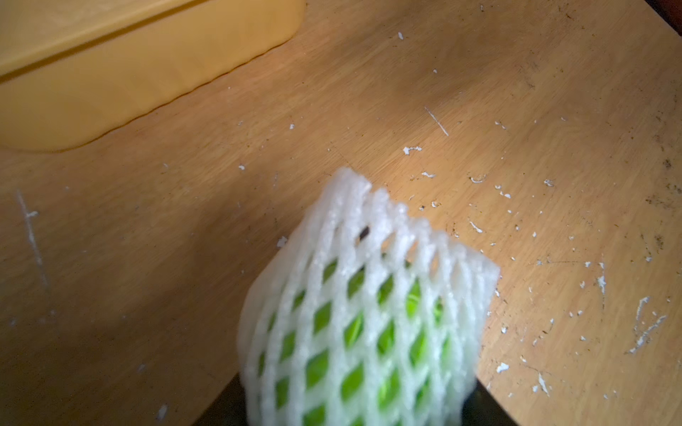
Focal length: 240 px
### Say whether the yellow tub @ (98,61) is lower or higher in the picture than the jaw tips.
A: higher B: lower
A

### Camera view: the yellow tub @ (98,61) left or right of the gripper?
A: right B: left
B

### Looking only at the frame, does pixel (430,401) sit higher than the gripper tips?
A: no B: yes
A

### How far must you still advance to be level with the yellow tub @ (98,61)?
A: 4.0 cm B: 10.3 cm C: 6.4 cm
C

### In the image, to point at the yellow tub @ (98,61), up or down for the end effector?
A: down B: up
B

